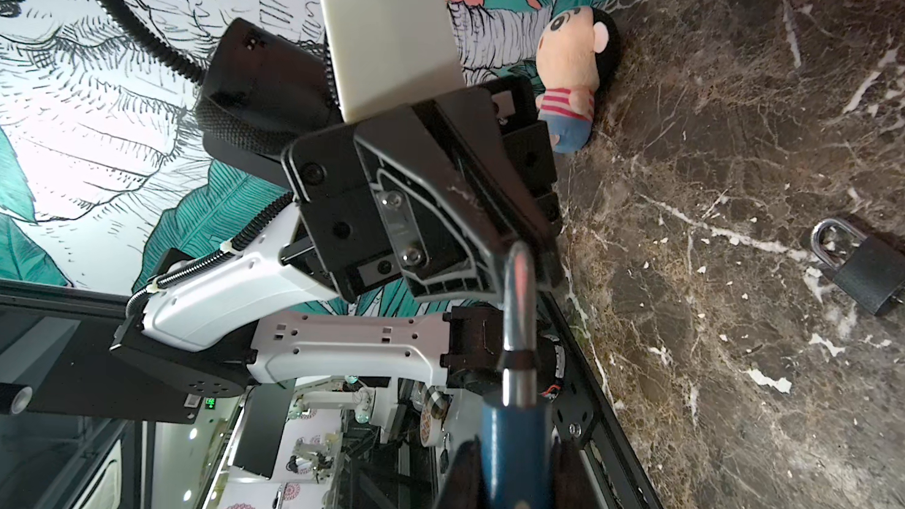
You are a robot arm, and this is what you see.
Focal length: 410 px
**In the real world, how long is the padlock? Report lengths in centimeters.**
6.0

**In this picture, how far from the camera is the padlock? Report lengths in centimeters.**
22.1

